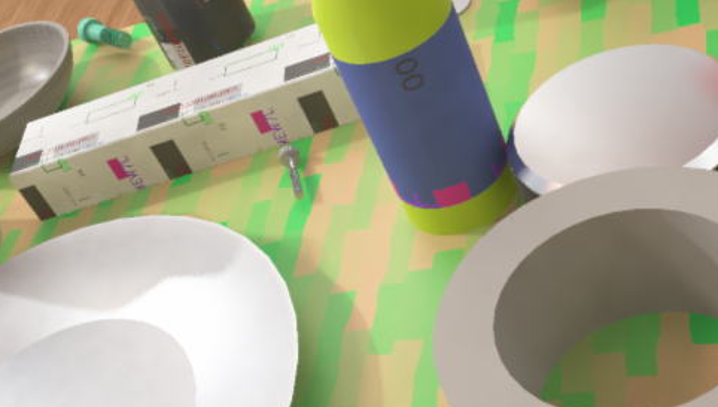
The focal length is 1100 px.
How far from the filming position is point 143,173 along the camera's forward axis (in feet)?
1.739

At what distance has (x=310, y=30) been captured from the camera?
1.720 ft

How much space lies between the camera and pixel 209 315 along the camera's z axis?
43.6 centimetres

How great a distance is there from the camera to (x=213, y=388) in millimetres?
409

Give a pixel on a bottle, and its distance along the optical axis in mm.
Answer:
(401, 51), 377 mm

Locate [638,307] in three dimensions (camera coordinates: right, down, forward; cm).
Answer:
(9.2, 3.4, 37.1)

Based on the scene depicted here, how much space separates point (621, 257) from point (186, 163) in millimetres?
241

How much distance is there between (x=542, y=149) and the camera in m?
0.396

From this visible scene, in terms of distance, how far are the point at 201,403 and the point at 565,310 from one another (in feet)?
0.455

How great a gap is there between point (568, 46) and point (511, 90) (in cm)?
3.4

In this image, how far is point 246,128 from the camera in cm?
51.4

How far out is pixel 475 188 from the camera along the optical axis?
42.0cm

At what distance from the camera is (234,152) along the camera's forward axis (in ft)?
1.715

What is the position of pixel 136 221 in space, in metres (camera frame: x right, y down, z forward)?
(-0.099, 0.008, 0.487)
